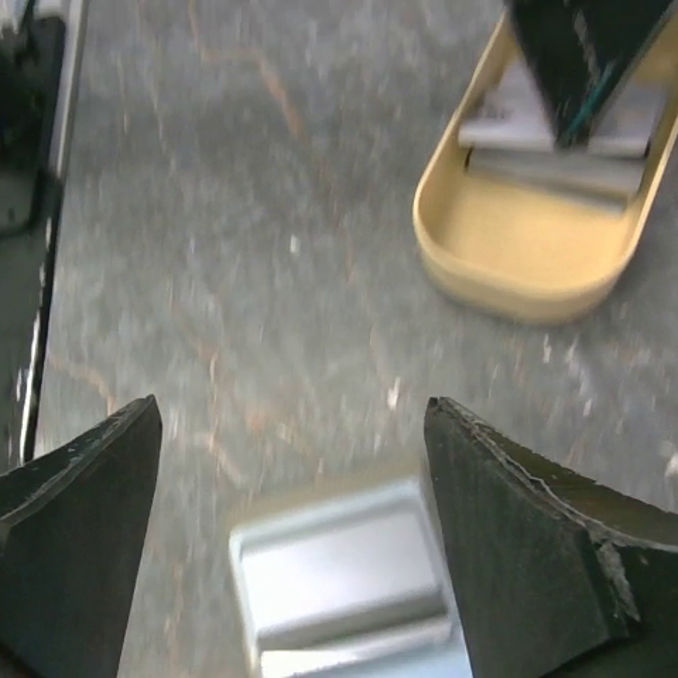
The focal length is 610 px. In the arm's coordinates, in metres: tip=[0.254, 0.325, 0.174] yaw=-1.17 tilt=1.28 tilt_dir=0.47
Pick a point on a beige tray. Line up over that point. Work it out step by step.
Beige tray: at (527, 253)
Spot straight below the gripper: (365, 494)
Offset right in the image ≈ 0.089 m
Offset up in the image ≈ 0.121 m
Image right, in the arm's axes = (cos(yaw), sin(yaw)) = (cos(-1.17), sin(-1.17)) = (0.390, -0.921)
Image up, in the arm's axes = (-sin(yaw), cos(yaw)) = (0.921, 0.390)
Move = offset right × image right + offset up × image up = 0.089 × (0.390, -0.921) + 0.121 × (0.921, 0.390) = (0.146, -0.035) m
New position = tip + move = (0.254, 0.325) + (0.146, -0.035) = (0.400, 0.290) m
Distance to move = √(0.146² + (-0.035)²) = 0.150 m
Lined up already (within 0.02 m)? 0.150 ≥ 0.02, so no
